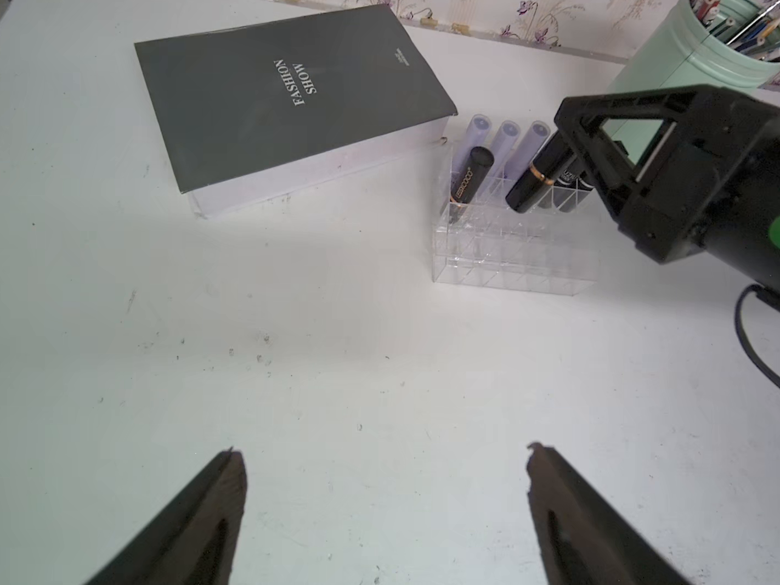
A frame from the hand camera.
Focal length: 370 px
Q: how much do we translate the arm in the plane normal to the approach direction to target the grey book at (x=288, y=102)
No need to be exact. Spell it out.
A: left by nine centimetres, then up by five centimetres
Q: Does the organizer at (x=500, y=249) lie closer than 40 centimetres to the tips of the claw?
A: yes
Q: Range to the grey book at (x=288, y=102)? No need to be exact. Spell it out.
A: thirty-five centimetres
